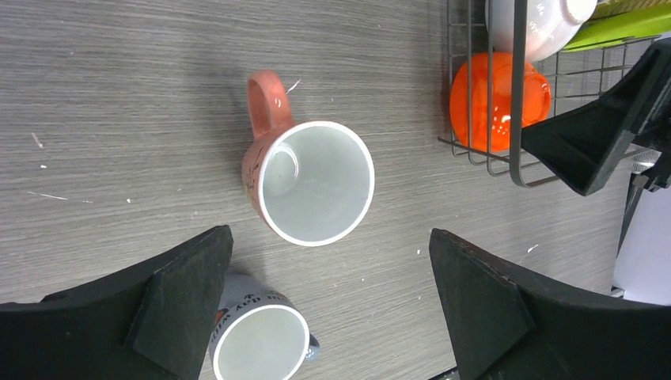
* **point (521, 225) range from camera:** 50 centimeters
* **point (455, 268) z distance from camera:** 12 centimeters
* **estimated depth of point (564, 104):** 50 centimeters
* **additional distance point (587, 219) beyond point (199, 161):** 31 centimeters
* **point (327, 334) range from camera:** 37 centimeters
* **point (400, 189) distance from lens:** 38 centimeters
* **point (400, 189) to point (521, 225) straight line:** 24 centimeters
